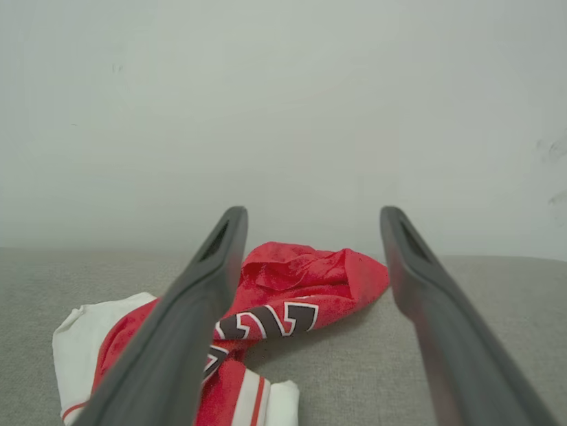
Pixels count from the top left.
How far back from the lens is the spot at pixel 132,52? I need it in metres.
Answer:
0.553 meters.
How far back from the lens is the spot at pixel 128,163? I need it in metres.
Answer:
0.628 meters.
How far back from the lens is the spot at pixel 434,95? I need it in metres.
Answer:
0.510 meters.
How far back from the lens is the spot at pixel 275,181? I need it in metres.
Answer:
0.601 meters.
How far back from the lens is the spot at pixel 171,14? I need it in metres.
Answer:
0.522 meters.
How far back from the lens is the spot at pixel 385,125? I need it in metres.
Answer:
0.538 meters.
